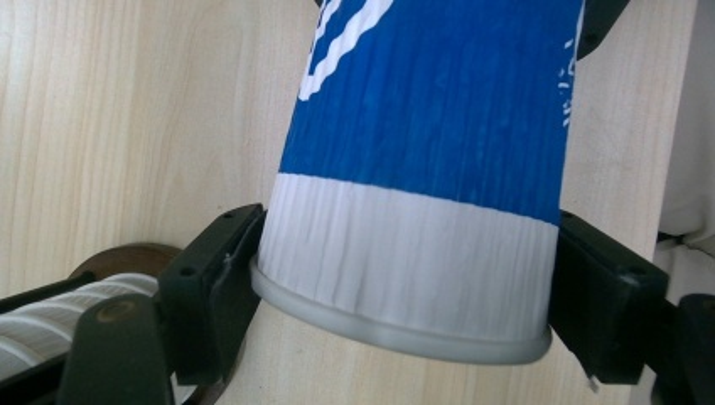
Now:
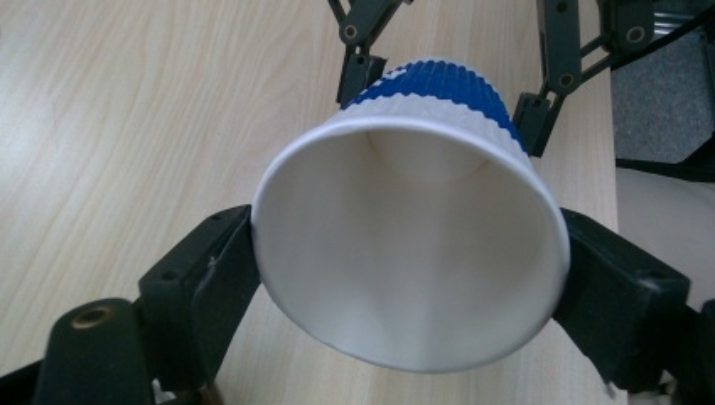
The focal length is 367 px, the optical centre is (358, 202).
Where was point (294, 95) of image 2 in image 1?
out of view
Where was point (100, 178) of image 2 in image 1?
[33, 61]
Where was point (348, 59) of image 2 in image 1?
moved
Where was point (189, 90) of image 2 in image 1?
out of view
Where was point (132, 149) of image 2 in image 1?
[59, 18]
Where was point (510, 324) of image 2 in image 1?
[538, 250]
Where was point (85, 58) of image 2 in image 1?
out of view
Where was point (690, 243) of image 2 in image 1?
out of view
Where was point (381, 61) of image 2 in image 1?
moved
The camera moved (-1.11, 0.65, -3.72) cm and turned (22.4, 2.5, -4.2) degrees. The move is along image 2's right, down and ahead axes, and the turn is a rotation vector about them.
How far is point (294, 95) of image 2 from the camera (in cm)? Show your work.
Same point in image 1: out of view, so can't triangulate
Estimated depth ≈ 27.8 cm
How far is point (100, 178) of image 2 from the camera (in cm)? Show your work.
Same point in image 1: (33, 61)
Lens distortion: small
With the camera's turn undone = (33, 61) rotated by (-22.4, -2.5, 4.2) degrees = (37, 186)
Disparity in x = 37 − 100 = -63 px
Pixels from centre = 37 − 358 = -321 px
Depth = (focal length × move right − pixels from centre × move ahead) / disparity = (367 × (-1.11) − (-321) × (-3.72)) / (-63) = (-407.37 − 1194.12) / (-63) = -1601.49 / (-63) = 25.4 cm
